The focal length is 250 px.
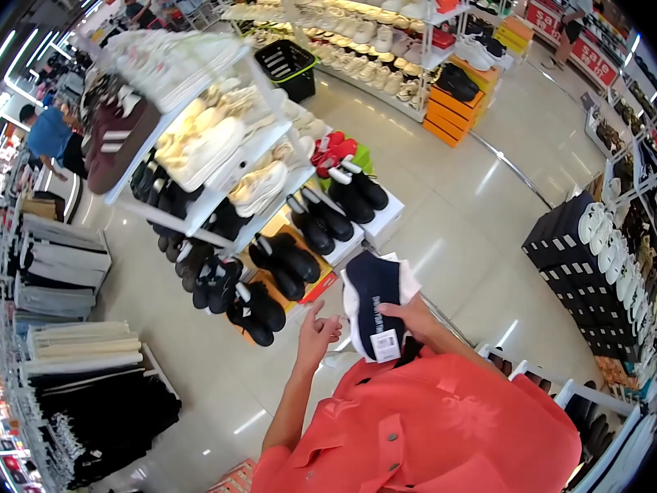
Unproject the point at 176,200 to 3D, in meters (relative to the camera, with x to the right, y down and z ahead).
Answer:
(-0.482, -0.152, 0.691)

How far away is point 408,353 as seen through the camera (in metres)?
0.47

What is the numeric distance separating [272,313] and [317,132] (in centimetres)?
86.3

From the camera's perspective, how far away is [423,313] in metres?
0.42

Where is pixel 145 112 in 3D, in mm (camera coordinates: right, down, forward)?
(-402, -306, 392)

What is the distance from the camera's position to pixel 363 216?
106.4 centimetres

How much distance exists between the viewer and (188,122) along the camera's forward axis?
0.60 metres

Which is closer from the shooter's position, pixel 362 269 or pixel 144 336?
pixel 362 269

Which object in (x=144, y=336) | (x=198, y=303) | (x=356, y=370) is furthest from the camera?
(x=144, y=336)

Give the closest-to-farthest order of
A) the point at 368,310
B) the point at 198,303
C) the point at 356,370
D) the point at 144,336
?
the point at 368,310
the point at 356,370
the point at 198,303
the point at 144,336

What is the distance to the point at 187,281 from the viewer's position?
1009mm

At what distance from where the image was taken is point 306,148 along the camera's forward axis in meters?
1.03

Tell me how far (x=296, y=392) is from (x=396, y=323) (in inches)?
8.79

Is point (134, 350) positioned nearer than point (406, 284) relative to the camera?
No

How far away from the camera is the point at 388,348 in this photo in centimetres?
43.7

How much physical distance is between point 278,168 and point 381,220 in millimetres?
487

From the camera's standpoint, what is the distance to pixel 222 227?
3.287 ft

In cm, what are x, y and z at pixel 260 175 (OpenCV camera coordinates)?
(-24.5, -26.1, 87.6)

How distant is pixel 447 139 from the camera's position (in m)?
1.49

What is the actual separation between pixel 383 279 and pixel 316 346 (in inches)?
6.88

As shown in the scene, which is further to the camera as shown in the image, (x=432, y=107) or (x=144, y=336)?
(x=144, y=336)

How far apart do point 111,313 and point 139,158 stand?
2046 millimetres

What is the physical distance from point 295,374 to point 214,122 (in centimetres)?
72.2
